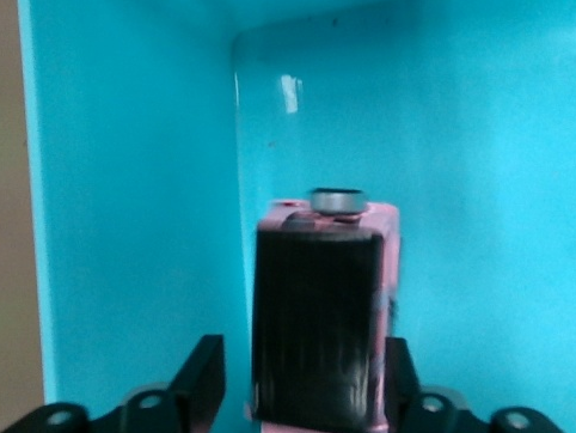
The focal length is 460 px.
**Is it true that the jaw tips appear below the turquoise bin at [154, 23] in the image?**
Yes

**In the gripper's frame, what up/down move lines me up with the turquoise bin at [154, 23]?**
Up by 12.6 cm

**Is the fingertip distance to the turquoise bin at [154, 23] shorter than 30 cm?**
Yes

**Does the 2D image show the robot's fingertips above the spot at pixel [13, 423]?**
Yes

